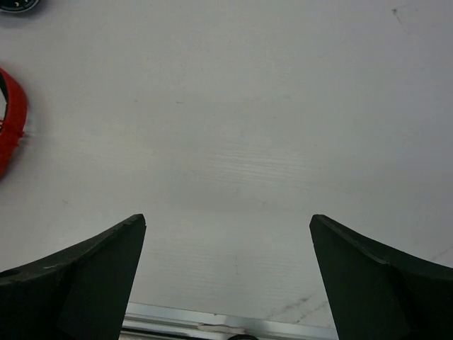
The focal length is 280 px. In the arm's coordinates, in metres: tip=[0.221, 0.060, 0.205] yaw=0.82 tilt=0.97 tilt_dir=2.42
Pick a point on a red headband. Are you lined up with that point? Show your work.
Red headband: pixel (13, 122)
Going straight down, the gripper lands at: (234, 211)
Offset right in the picture ≈ -0.273 m
Offset up in the picture ≈ 0.111 m
Picture right, in the arm's axes = (cos(yaw), sin(yaw)) = (cos(0.82), sin(0.82)) = (0.682, 0.731)
Picture up, in the arm's axes = (-sin(yaw), cos(yaw)) = (-0.731, 0.682)
Move = offset right × picture right + offset up × picture up = -0.273 × (0.682, 0.731) + 0.111 × (-0.731, 0.682) = (-0.267, -0.124) m
Target = tip + move = (0.221, 0.060) + (-0.267, -0.124) = (-0.046, -0.064) m
Length of the move = √((-0.267)² + (-0.124)²) = 0.294 m
Lined up (within 0.02 m)? 0.294 ≥ 0.02, so no
